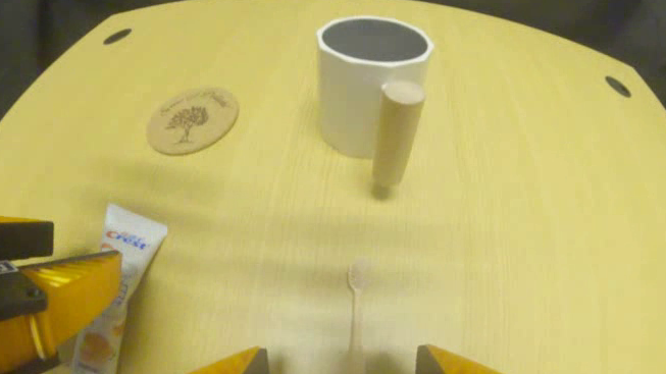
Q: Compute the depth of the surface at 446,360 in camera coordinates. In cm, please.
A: Around 11.8 cm.
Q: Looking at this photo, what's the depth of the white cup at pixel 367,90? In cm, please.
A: Around 19.9 cm.
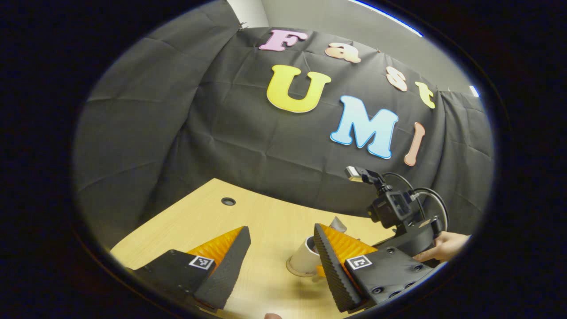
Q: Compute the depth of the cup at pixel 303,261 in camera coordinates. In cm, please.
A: Around 28.0 cm.
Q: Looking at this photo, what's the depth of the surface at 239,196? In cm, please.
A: Around 65.6 cm.
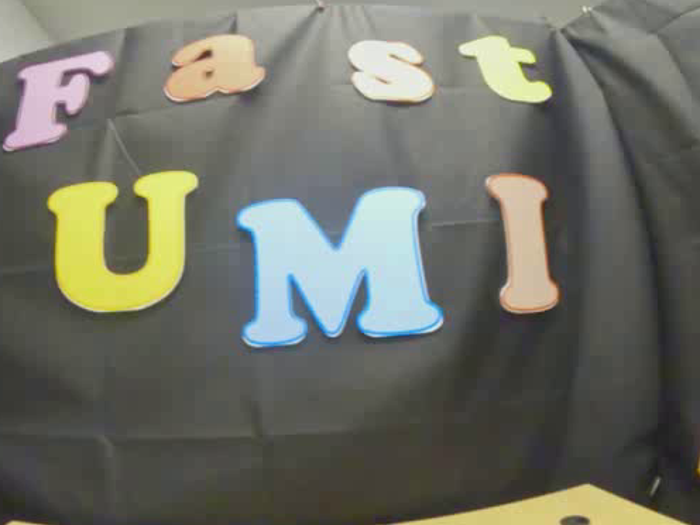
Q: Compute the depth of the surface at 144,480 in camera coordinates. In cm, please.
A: Around 80.9 cm.
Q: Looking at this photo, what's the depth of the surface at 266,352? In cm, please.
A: Around 93.7 cm.
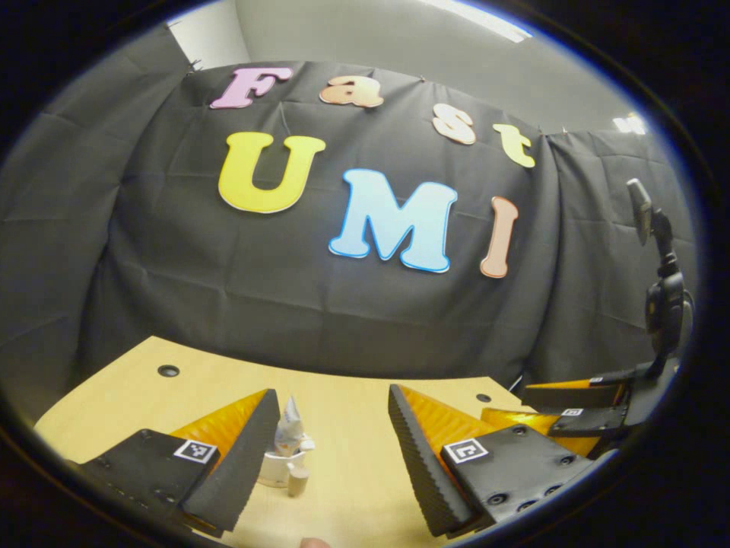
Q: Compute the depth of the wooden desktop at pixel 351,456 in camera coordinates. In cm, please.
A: Around 35.4 cm.
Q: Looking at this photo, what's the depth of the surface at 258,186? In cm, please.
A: Around 76.3 cm.
